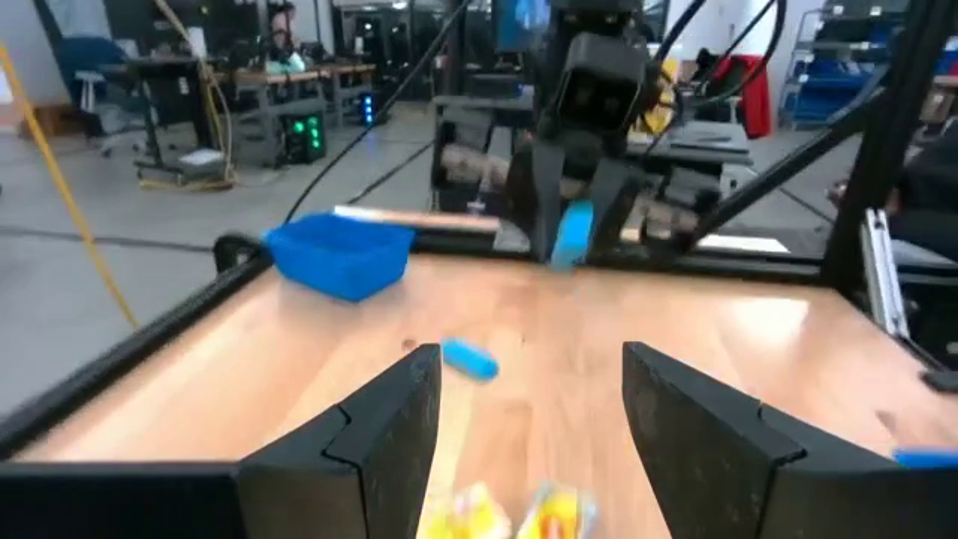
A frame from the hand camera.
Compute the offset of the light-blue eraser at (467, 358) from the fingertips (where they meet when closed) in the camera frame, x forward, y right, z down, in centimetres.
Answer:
(32.1, -2.3, 5.5)
